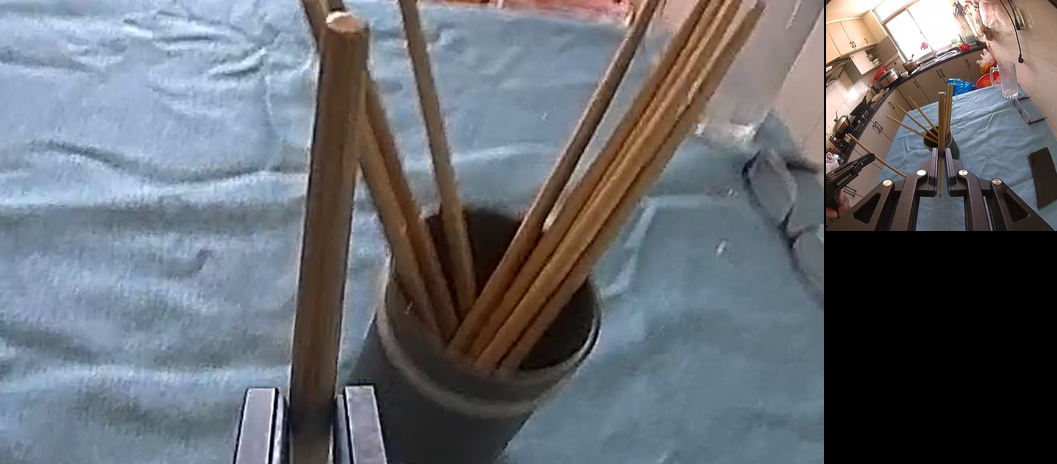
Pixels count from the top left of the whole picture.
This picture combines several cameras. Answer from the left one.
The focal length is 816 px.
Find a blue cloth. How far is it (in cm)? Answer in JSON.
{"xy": [78, 247], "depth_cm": 39.4}
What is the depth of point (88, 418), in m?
0.329
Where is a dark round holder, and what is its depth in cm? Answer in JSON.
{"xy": [482, 378], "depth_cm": 26.3}
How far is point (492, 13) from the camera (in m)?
0.616
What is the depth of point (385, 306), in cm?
29.0
